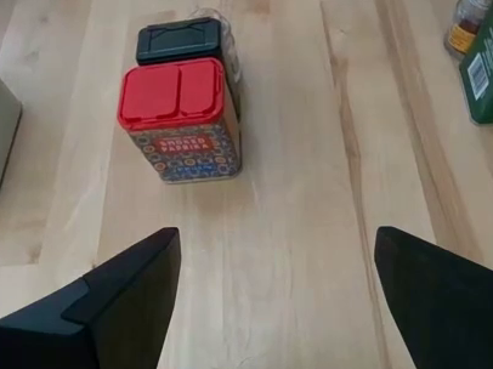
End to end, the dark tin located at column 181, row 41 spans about 5.7 cm.
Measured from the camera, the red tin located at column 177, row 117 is 23.2 cm away.
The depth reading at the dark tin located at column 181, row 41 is 25.4 cm.
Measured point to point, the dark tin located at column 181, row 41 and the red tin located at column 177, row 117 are 5.7 cm apart.
